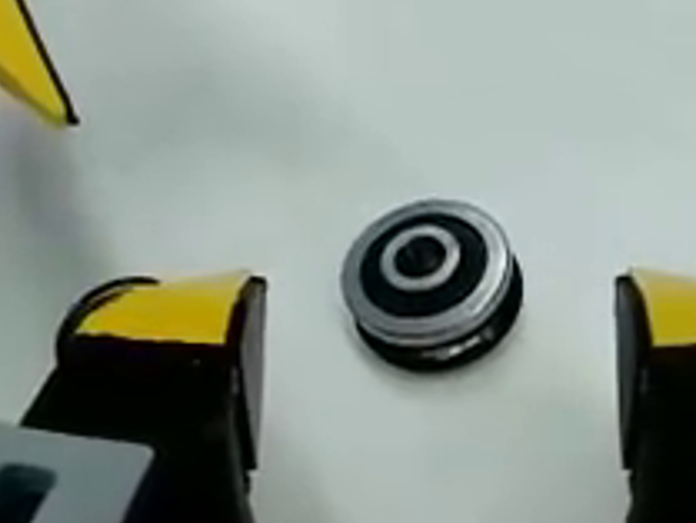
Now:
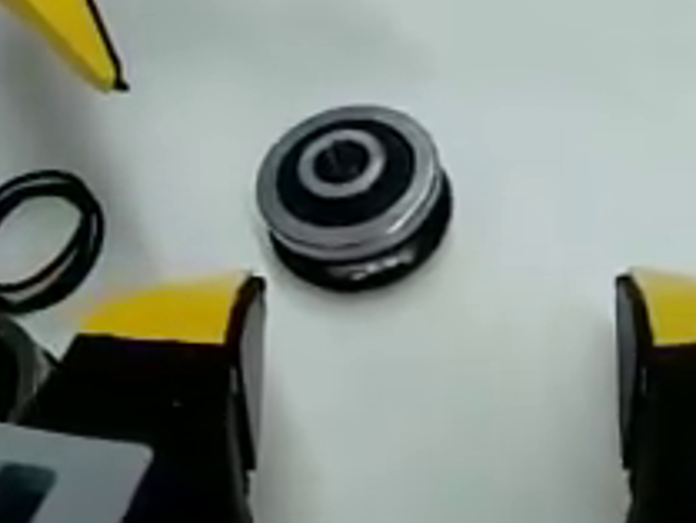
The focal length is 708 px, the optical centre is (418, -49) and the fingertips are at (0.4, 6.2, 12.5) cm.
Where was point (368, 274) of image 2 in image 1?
[450, 356]
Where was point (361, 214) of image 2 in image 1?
[442, 304]
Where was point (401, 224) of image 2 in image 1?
[479, 310]
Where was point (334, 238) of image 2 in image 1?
[419, 327]
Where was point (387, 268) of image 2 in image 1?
[468, 348]
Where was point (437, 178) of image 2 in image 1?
[508, 263]
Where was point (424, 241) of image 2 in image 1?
[500, 321]
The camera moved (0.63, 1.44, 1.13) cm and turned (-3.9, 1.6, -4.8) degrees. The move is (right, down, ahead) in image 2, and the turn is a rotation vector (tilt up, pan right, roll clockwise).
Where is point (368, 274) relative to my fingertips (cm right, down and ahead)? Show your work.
Same point in image 1: (450, 356)
Lens distortion: too large to triangulate
Depth ~ 13.7 cm
Right of the camera ~ -1.1 cm
Down from the camera ~ 6.8 cm
From the fingertips = (right, down, depth) - fingertips = (-1.1, 6.8, 13.7) - (0.4, 6.2, 12.5) = (-1.5, 0.6, 1.2) cm
Between the fingers? maybe
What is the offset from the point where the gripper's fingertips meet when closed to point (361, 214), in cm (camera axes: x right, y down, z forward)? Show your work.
Same point in image 1: (442, 304)
Lens distortion: significant, but it mostly cancels in the depth
Without the rotation = (442, 304) rotated by (3.9, -1.6, 4.8) degrees = (395, 246)
Disparity in x = 395 - 361 = 34 px
Pixels from centre = 395 - 418 = -23 px
Depth = (focal length * move right - pixels from centre * move ahead) / disparity = (708 * 0.63 - (-23) * 1.13) / 34 = (446.04 - (-25.99)) / 34 = 472.03 / 34 = 13.9 cm
Right of the camera ~ -1.2 cm
Down from the camera ~ 5.5 cm
From the fingertips = (right, down, depth) - fingertips = (-1.2, 5.5, 13.9) - (0.4, 6.2, 12.5) = (-1.6, -0.7, 1.4) cm
Between the fingers? maybe
